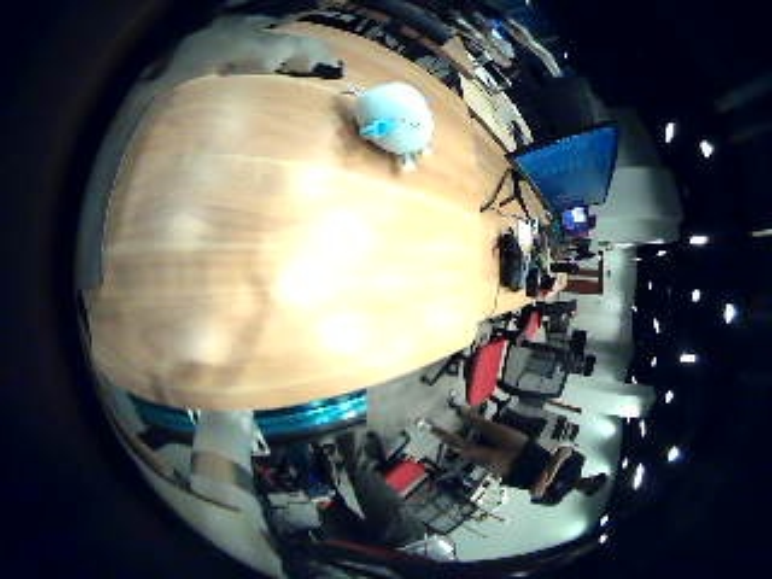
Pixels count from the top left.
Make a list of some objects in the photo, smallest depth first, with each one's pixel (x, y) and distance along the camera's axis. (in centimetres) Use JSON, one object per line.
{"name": "white and blue object", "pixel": [394, 117], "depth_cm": 19.0}
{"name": "black electronic device", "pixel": [510, 252], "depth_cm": 58.2}
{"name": "black electronic device", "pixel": [534, 281], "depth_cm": 80.8}
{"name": "red office chair", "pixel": [486, 363], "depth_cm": 102.4}
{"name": "red office chair", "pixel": [534, 322], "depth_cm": 175.3}
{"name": "black office chair", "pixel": [544, 375], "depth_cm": 288.3}

